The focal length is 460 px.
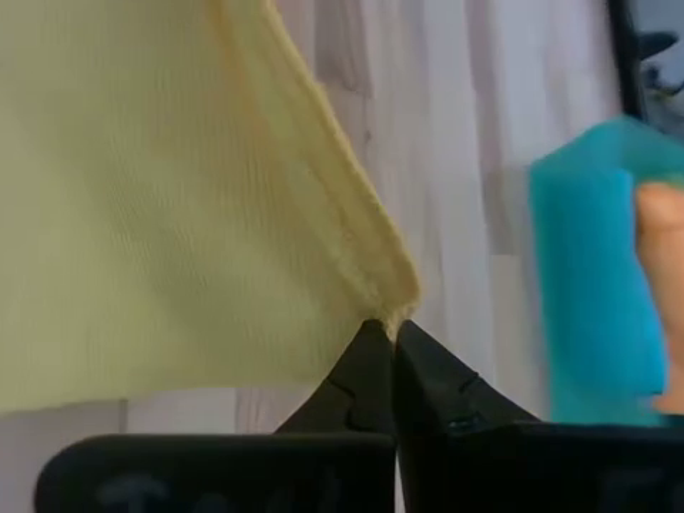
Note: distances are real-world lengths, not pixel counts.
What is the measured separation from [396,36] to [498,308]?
0.196 m

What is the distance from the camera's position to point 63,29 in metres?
0.177

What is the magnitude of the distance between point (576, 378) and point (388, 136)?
0.206 meters

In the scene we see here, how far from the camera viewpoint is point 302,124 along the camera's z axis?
0.153 meters

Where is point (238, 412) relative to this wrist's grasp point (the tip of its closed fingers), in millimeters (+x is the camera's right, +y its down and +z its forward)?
(-54, 49, 92)

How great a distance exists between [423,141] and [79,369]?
234 millimetres

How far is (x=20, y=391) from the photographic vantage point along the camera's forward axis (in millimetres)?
157

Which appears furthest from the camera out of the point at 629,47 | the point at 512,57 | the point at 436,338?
the point at 629,47

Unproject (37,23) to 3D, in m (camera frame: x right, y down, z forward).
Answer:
(-0.117, -0.089, 0.174)

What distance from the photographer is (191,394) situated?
18.9 cm

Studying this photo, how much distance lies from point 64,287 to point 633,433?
0.182 m

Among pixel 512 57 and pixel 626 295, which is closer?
pixel 626 295

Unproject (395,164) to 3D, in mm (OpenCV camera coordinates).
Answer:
(33, -56, 285)

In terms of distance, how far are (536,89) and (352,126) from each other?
0.222 metres

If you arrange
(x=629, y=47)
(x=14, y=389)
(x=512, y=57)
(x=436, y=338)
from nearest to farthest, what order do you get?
1. (x=14, y=389)
2. (x=436, y=338)
3. (x=512, y=57)
4. (x=629, y=47)

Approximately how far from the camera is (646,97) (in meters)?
0.488

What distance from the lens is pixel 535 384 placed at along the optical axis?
0.333 m

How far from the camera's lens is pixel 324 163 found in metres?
0.151

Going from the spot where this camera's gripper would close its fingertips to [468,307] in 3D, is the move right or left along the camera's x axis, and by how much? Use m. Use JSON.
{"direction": "right", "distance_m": 0.073}

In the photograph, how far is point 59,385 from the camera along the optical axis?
162 millimetres

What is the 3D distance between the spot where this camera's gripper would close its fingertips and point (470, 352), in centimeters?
20.7

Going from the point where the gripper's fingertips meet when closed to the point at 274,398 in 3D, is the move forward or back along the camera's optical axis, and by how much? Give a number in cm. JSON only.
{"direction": "forward", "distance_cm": 10.2}

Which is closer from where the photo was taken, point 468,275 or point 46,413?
point 46,413

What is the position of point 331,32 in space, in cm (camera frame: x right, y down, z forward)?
(-0.6, -13.2, 27.1)

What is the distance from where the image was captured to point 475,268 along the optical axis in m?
0.314

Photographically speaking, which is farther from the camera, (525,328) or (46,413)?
(525,328)

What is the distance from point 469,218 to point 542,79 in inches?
7.26
